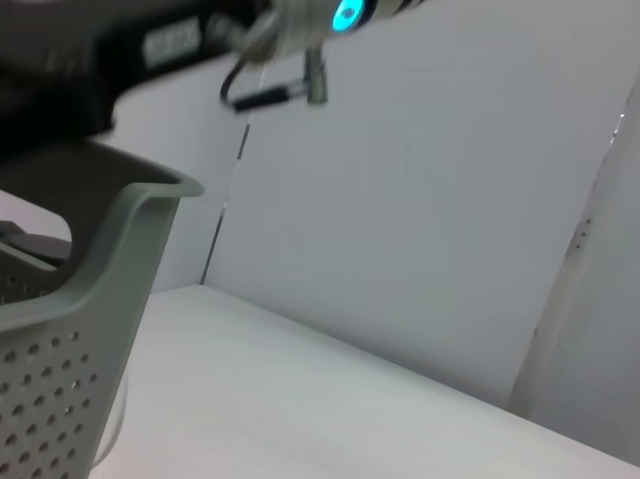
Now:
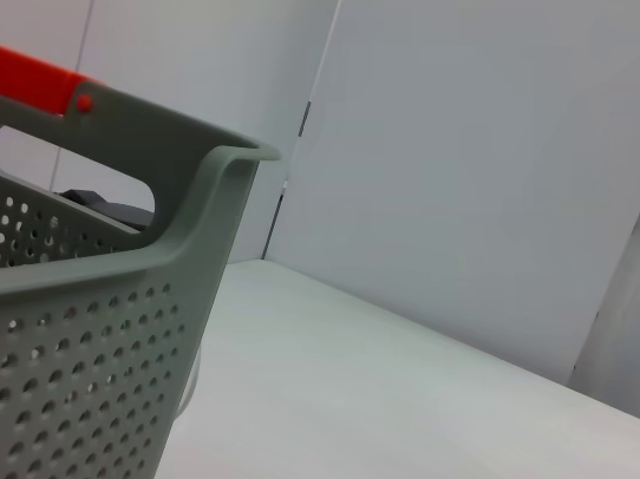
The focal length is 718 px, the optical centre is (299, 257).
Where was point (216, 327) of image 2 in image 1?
[149, 358]
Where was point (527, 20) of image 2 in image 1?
[461, 46]
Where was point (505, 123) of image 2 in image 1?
[442, 147]
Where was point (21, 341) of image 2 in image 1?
out of view
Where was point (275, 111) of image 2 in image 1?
[212, 133]
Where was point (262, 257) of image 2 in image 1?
[201, 281]
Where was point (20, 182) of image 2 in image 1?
out of view
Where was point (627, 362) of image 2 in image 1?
[563, 383]
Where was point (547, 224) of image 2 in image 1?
[484, 247]
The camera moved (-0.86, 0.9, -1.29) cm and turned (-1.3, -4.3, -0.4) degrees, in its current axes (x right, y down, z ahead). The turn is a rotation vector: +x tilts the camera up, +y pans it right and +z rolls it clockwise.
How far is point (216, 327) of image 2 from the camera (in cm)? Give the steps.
Same point in image 1: (149, 358)
Lens distortion: small
Corrected for the turn = (149, 358) rotated by (1.3, 4.3, 0.4) degrees = (204, 339)
Parallax in x = 204 - 216 = -12 px
Pixels from centre = 204 - 299 = -95 px
Depth = (focal length × move right - pixels from centre × move ahead) / parallax = (718 × (-0.86) - (-95) × (-1.29)) / (-12) = (-617.48 - 122.55) / (-12) = -740.03 / (-12) = 61.7 cm
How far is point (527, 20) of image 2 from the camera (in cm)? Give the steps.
Same point in image 1: (461, 46)
Lens distortion: small
Corrected for the turn = (461, 46) rotated by (1.3, 4.3, 0.4) degrees = (522, 25)
Parallax in x = 522 - 527 = -5 px, too small to triangulate
Depth ≈ 77.2 cm
